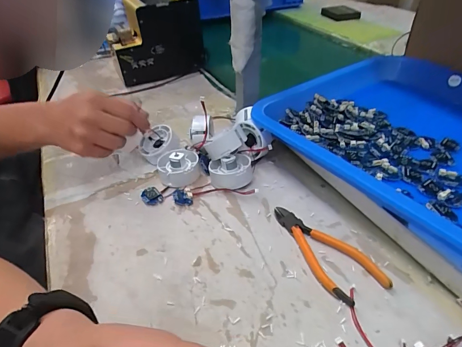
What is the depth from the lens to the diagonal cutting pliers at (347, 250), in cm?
33.3
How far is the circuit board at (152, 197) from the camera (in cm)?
40.2
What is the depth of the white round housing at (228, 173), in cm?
41.4
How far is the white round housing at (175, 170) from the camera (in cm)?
42.4
